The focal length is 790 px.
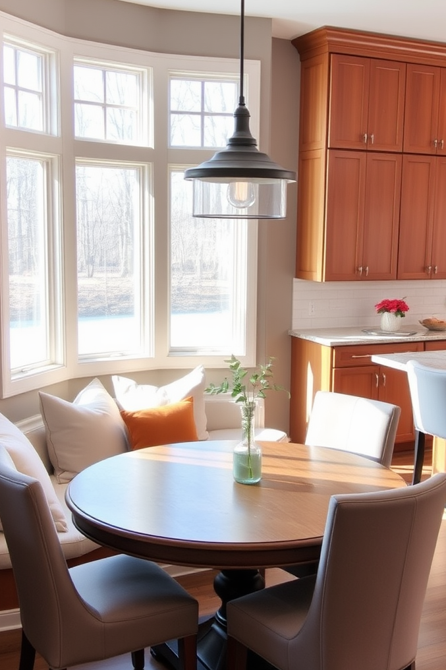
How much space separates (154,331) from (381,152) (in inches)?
81.5

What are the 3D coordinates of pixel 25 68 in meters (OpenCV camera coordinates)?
(-1.06, -1.43, 4.31)

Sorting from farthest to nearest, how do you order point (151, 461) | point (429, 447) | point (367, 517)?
point (429, 447)
point (151, 461)
point (367, 517)

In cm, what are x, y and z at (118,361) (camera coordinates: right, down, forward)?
(-64, 16, 491)

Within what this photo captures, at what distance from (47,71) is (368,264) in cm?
252

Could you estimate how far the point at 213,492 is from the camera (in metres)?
2.75

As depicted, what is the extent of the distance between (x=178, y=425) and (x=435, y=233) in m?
2.82

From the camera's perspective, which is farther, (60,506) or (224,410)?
(224,410)

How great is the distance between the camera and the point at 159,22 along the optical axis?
16.0ft

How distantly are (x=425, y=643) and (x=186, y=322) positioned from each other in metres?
2.70

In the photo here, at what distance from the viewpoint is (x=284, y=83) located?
5.50m

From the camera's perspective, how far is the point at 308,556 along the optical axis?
2350 millimetres

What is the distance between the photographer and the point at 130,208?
16.3 ft

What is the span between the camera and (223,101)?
5.13 meters

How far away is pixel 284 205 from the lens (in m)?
2.77

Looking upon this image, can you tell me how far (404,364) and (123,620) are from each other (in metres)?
2.56

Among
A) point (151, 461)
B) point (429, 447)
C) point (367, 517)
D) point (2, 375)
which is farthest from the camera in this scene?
point (429, 447)

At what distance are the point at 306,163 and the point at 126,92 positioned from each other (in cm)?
141

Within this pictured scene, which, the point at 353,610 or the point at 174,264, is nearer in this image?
the point at 353,610

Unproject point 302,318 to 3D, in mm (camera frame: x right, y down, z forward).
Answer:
(579, -118, 5759)

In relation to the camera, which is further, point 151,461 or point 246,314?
point 246,314

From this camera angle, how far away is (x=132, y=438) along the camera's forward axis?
409 centimetres

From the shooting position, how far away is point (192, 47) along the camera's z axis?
493 cm
